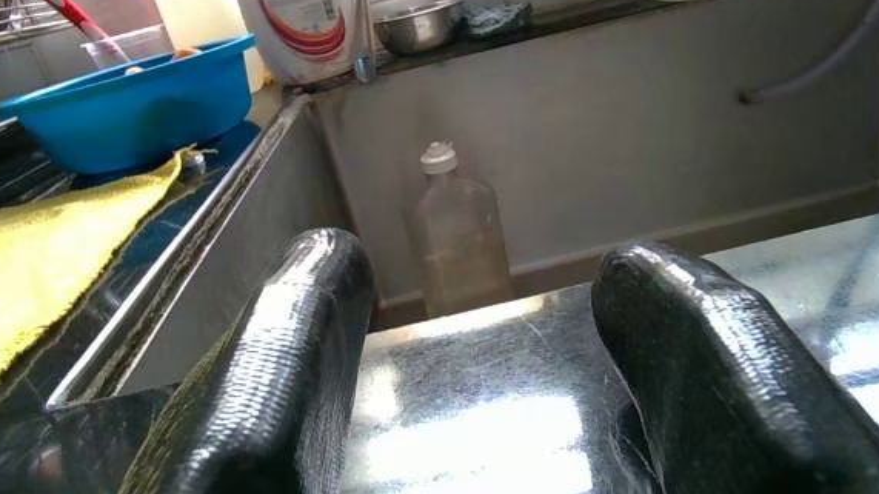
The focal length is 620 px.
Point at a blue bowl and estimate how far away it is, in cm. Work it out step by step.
Pixel: (106, 120)
Opposite edges: (38, 141), (247, 83)
Apparent size = √((247 - 38)² + (141 - 83)²) = 217 px
True size ≈ 13.5 cm
Distance = focal length × true size / apparent size = 620 × 13.5 / 217 = 38.6 cm
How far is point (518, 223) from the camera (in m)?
0.623
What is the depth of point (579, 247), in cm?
63.7
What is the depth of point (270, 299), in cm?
7.5
